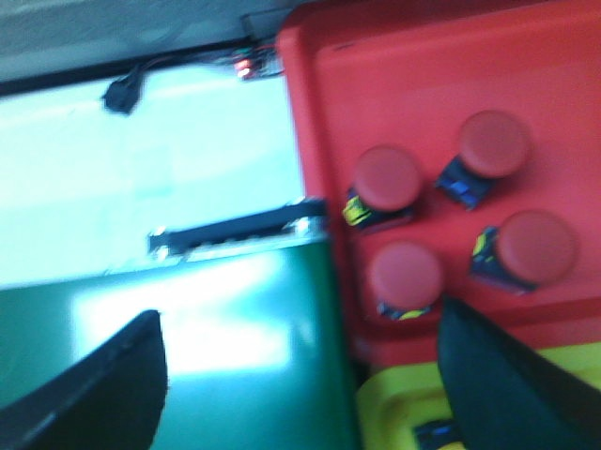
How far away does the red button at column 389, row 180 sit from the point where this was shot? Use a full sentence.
The depth at the red button at column 389, row 180 is 24.9 centimetres.
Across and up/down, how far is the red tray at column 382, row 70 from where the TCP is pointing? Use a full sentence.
Relative to where the gripper currently aims, the red tray at column 382, row 70 lies 6.4 centimetres right and 5.1 centimetres up.
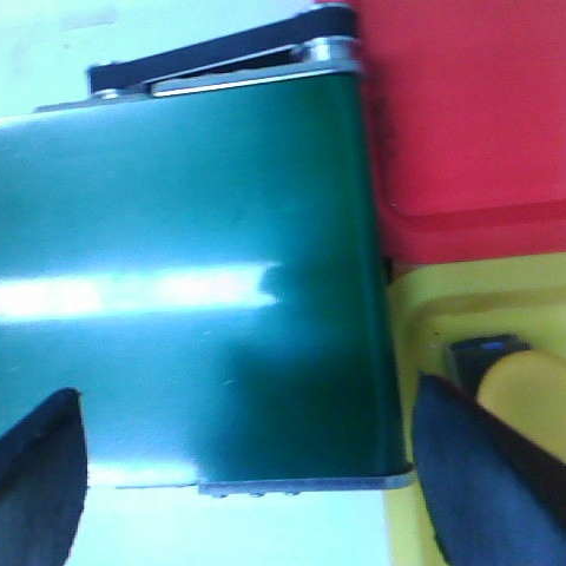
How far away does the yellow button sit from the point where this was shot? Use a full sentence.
The depth at the yellow button is 19.2 centimetres.
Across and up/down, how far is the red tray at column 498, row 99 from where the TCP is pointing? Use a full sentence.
Relative to where the gripper currently aims, the red tray at column 498, row 99 lies 11.6 centimetres right and 5.0 centimetres up.
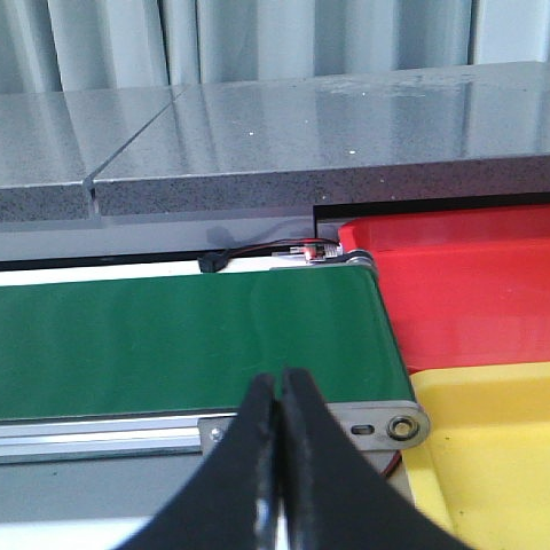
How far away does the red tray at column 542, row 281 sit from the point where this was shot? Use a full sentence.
The depth at the red tray at column 542, row 281 is 50.3 centimetres.
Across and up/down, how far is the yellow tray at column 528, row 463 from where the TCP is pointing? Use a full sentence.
Relative to where the gripper currently aims, the yellow tray at column 528, row 463 lies 13.9 centimetres right and 14.5 centimetres down.
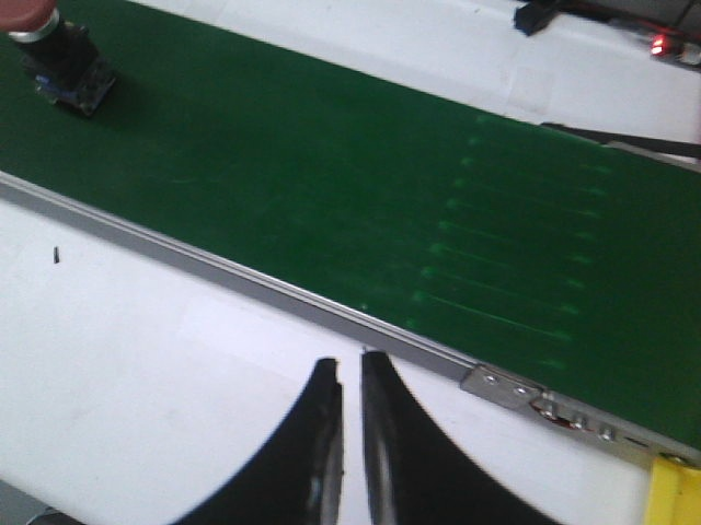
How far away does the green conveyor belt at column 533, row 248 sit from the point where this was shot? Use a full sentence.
The depth at the green conveyor belt is 29.1 centimetres.
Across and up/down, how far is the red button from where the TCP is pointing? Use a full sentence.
Relative to where the gripper currently aims, the red button lies 16.8 centimetres left and 8.7 centimetres up.
